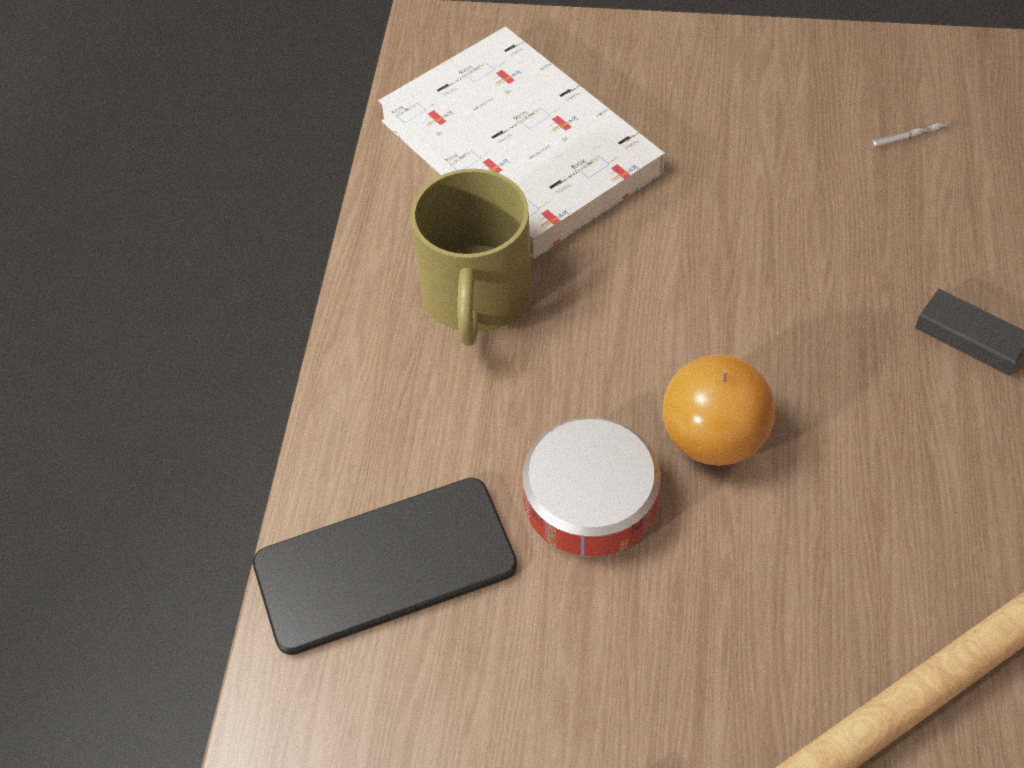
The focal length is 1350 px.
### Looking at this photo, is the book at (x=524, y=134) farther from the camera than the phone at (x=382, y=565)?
yes

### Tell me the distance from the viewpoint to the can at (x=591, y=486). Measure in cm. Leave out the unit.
82.4

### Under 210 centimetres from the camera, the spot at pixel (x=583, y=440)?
yes

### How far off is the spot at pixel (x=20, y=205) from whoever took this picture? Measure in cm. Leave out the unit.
203.3

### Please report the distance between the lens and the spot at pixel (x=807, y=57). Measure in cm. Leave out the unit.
108.1

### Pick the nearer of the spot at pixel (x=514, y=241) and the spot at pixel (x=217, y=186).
spot at pixel (x=514, y=241)

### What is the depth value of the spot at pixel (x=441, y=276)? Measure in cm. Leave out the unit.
89.5

